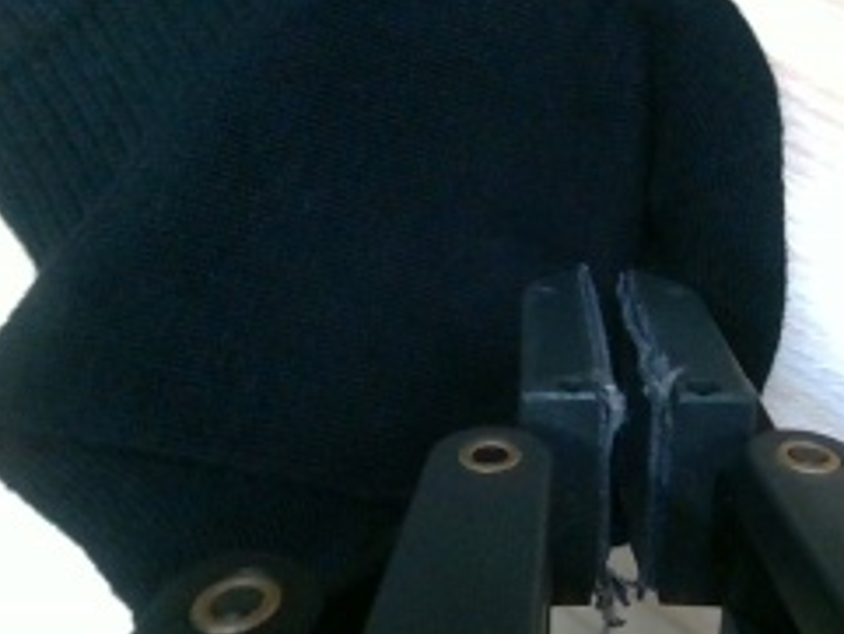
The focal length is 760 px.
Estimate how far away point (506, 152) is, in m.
0.10
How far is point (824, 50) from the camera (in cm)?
12.2
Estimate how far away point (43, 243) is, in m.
0.10
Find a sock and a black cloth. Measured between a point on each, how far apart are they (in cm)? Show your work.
Sock: at (47, 40), depth ≈ 10.1 cm
Black cloth: at (471, 110), depth ≈ 10.2 cm
Difference in the image plane ≈ 5.7 cm
Depth difference = 10.2 − 10.1 = 0.1 cm
Straight-line distance = √(difference in the image plane² + depth difference²) = √(5.7² + 0.1²) = 5.7 cm
